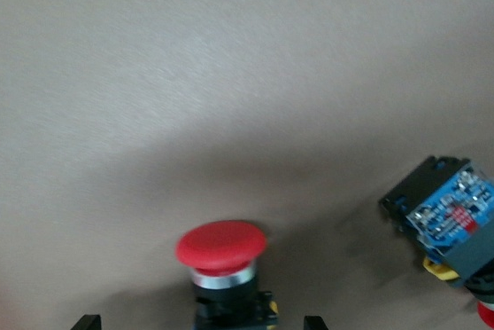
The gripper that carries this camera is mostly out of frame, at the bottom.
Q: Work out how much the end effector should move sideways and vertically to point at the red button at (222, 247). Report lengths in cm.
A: right by 1cm, up by 4cm
